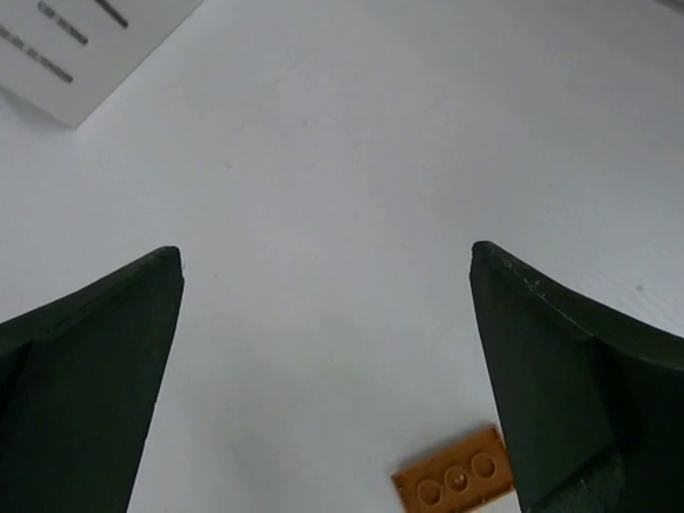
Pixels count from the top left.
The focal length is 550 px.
Turning the picture 90 degrees anticlockwise into portrait, which half would hold the orange plate at (469, 475), the top or bottom?
[A] top [B] bottom
Answer:
A
Which way should the orange plate at (469, 475) slide to get closer to the centre of the photo, right or left?
[A] left [B] right
Answer:
A
